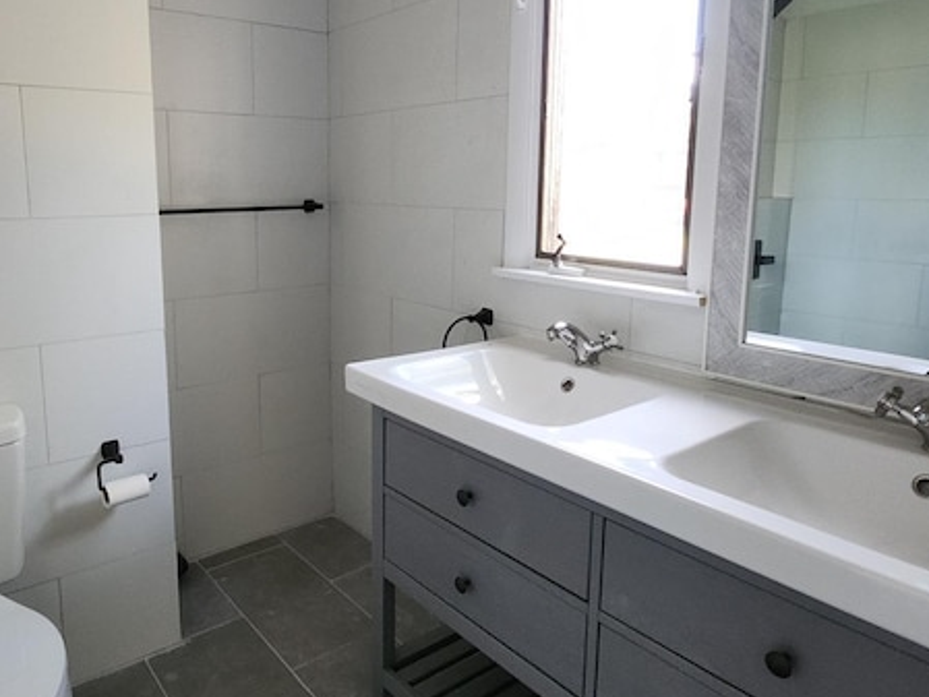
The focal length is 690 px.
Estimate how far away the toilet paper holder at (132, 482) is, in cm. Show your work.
Edge pixels: (114, 439), (114, 507)
Physical size: about 17.9 cm
Size in the image = 507 - 439 = 68 px
Distance = focal length * physical size / size in the image = 690 * 17.9 / 68 = 181.6 cm
